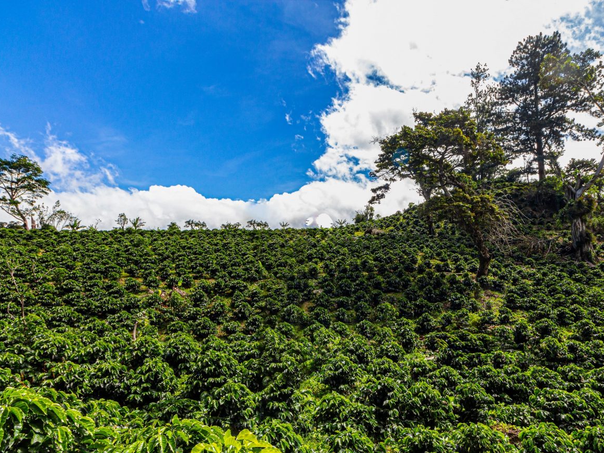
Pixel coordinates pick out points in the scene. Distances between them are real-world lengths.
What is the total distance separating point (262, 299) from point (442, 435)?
1446 cm

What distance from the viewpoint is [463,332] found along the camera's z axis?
46.9 feet

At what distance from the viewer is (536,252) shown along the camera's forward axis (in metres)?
26.9

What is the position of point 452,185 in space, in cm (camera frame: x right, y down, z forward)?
(1330, -363, 2408)

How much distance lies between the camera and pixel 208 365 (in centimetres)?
988

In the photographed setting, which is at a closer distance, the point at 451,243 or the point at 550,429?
the point at 550,429

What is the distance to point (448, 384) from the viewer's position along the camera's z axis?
9.92 m

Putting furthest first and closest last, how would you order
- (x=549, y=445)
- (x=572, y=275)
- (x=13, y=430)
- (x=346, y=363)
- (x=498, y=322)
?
(x=572, y=275) > (x=498, y=322) > (x=346, y=363) > (x=549, y=445) > (x=13, y=430)

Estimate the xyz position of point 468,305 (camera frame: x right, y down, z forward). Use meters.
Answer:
(11.12, 5.32, 18.14)

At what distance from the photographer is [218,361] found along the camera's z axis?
32.8 ft

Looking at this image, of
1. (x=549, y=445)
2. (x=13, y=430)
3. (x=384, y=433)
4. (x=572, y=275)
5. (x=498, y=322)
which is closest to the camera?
(x=13, y=430)

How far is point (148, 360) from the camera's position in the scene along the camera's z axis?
9.75 meters

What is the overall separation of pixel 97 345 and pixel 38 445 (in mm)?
9380

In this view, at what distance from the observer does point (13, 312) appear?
1462cm

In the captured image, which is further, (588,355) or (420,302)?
(420,302)

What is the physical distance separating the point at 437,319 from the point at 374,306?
4.26m

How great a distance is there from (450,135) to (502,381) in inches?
726

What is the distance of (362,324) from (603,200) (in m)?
44.4

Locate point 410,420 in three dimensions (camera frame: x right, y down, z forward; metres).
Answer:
(3.30, 5.93, 8.18)

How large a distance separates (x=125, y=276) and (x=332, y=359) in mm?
20327

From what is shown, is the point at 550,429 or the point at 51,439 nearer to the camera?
the point at 51,439

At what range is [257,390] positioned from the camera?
10.4 metres

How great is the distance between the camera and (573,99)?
34785mm
